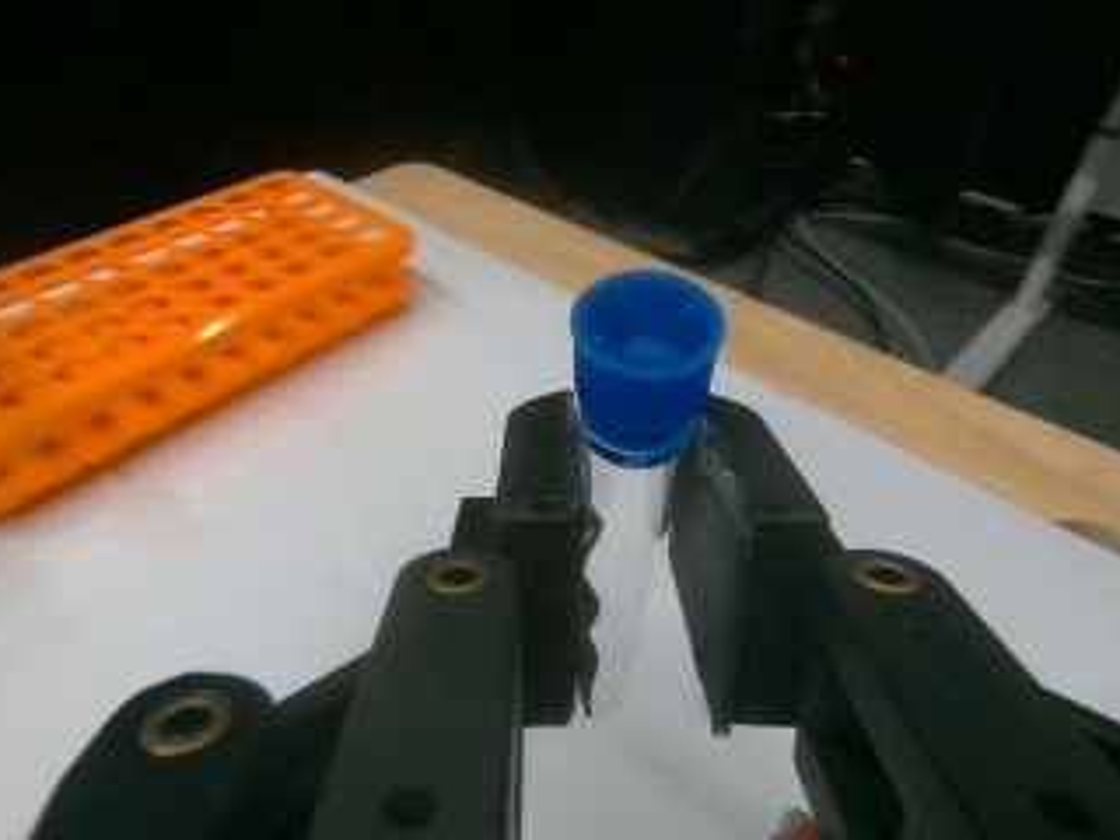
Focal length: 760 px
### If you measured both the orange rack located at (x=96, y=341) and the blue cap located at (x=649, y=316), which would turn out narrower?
the blue cap

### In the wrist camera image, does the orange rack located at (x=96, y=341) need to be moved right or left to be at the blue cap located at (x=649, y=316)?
right

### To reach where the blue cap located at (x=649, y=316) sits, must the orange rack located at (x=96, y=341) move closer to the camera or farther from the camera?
closer

